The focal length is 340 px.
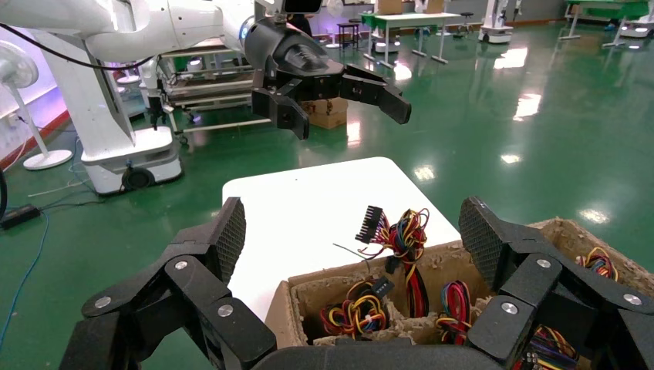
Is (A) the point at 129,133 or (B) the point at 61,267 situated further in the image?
(A) the point at 129,133

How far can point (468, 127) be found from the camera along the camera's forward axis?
2802 millimetres

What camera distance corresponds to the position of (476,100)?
331.2cm

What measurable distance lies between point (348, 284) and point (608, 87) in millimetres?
4411

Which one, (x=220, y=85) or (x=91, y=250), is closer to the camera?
(x=91, y=250)

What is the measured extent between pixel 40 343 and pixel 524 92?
417.6cm

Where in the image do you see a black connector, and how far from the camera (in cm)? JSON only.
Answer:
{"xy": [370, 224], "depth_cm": 43.4}

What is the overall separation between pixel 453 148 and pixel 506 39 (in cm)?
384.6

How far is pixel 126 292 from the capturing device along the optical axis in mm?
89

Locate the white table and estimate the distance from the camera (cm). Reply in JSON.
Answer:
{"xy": [308, 200], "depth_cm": 94.6}

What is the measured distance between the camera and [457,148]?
8.267ft

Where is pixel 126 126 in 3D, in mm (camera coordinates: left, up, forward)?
(1311, 401, 2156)

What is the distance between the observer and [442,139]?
2.65m

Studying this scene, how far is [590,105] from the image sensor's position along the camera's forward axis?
313.1cm

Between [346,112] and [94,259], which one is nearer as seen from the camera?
[94,259]

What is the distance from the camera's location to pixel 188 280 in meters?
0.09

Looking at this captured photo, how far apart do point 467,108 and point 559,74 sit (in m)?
1.65

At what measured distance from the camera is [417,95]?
3.52 metres

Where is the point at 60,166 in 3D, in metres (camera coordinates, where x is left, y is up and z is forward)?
(2.130, 0.180, 2.641)
